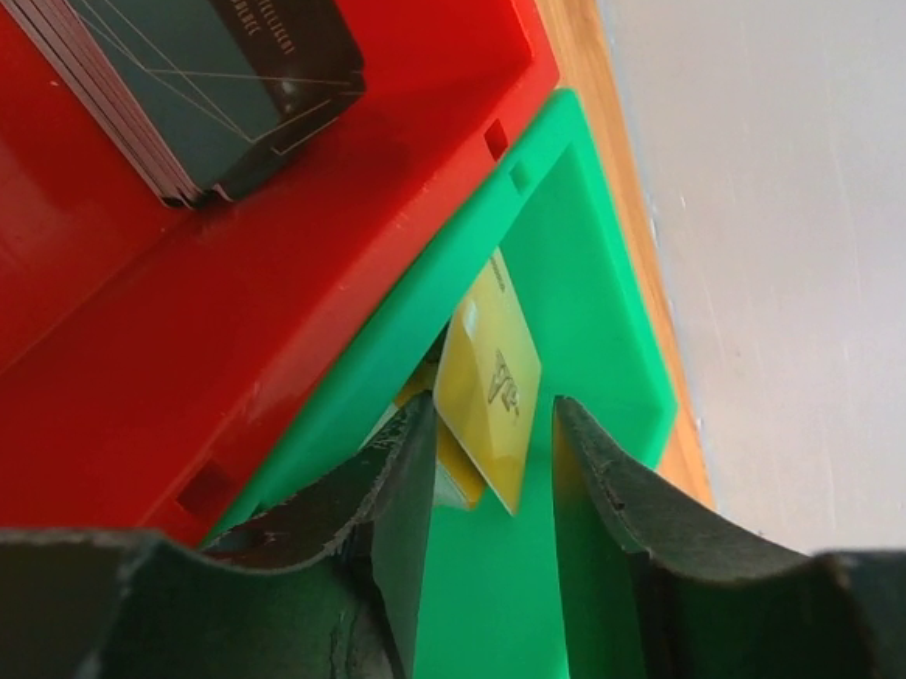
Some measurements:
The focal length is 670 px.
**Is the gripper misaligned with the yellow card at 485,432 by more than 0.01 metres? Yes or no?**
Yes.

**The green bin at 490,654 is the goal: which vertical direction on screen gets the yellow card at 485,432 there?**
Down.

